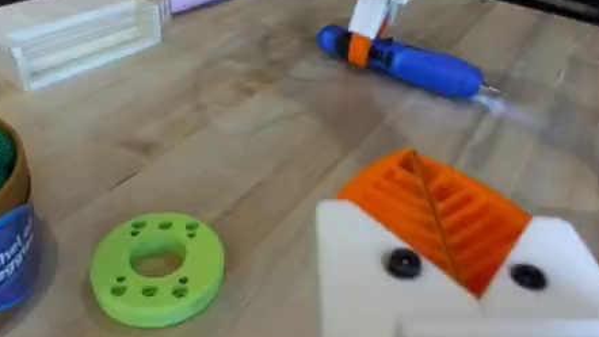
(1) Which lies at a shorter distance from the camera: the point at 239,57 or the point at 46,77?
Solution: point at 46,77
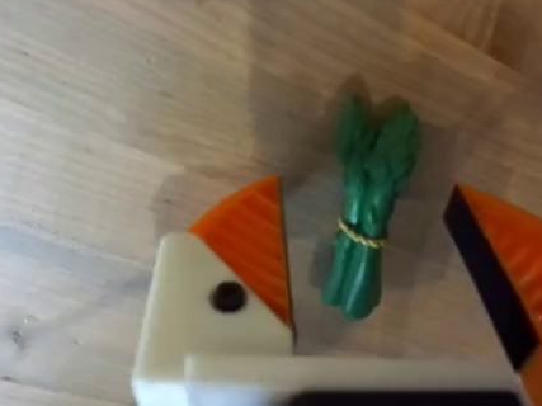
(2) Which lies at a shorter distance from the camera: the point at 281,112 or the point at 131,396?
Solution: point at 281,112
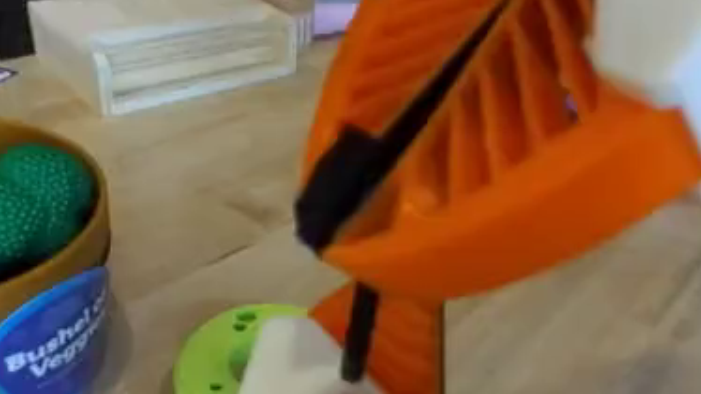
(3) Which lies at a shorter distance from the camera: the point at 143,235 or the point at 424,212?
Solution: point at 424,212
